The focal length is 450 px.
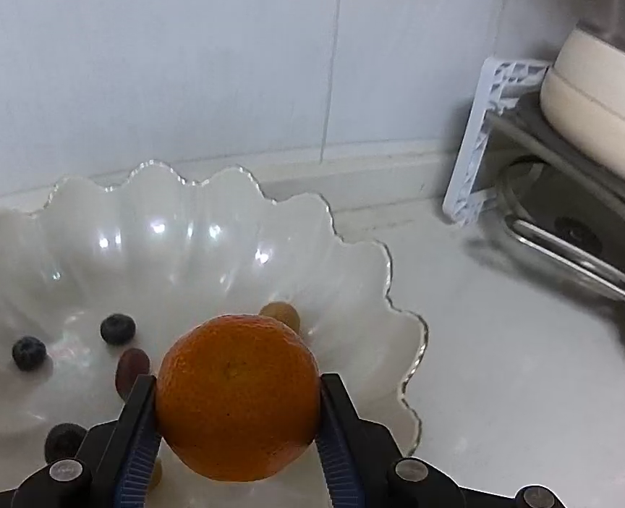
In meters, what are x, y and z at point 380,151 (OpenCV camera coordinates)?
(0.066, -0.095, 0.410)

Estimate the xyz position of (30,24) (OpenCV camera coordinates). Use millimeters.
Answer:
(-172, -150, 214)

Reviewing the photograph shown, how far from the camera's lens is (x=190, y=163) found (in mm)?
337

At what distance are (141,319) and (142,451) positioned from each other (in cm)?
21.1

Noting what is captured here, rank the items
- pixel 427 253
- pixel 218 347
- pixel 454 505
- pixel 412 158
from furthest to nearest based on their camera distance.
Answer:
pixel 412 158
pixel 427 253
pixel 218 347
pixel 454 505

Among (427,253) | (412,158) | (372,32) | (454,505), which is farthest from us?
(412,158)

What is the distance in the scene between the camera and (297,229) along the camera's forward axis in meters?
0.299

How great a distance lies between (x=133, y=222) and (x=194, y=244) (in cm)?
4.8

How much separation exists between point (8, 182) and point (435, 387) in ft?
1.107

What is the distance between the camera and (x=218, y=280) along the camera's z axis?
0.306 m

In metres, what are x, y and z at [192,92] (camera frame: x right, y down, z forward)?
(-0.084, -0.118, 0.300)

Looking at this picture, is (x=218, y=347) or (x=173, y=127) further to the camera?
(x=173, y=127)

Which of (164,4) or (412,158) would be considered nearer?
(164,4)

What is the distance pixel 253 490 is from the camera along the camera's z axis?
19.8 centimetres

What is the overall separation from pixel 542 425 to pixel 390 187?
0.258 meters

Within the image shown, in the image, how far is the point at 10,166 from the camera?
0.872ft

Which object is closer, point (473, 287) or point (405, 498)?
point (405, 498)

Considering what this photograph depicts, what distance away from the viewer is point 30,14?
209 mm

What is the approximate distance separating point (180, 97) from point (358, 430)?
279mm

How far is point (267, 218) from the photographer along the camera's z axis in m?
0.307

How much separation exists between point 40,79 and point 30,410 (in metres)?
0.214

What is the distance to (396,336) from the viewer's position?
0.754 feet

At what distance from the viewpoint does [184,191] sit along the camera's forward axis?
31.1 centimetres
